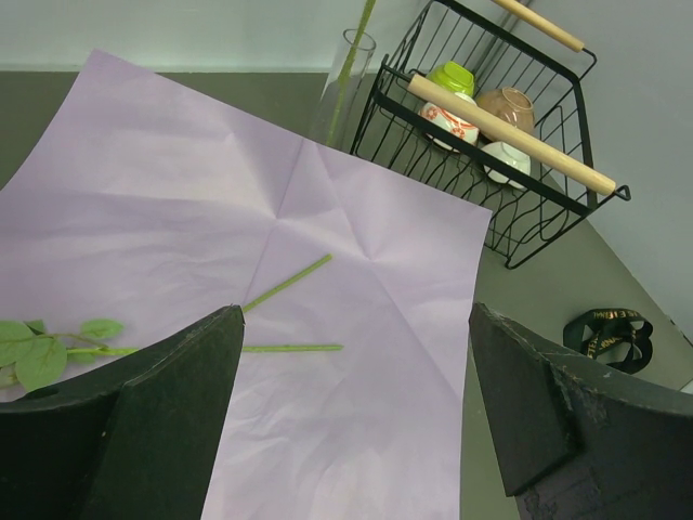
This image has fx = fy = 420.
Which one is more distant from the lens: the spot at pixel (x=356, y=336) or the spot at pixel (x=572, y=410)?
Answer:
spot at pixel (x=356, y=336)
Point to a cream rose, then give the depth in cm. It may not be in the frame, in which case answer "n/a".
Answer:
n/a
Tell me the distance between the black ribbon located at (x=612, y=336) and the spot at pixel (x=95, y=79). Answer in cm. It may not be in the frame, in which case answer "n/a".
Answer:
75.2
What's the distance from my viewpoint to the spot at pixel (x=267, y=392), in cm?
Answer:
40.9
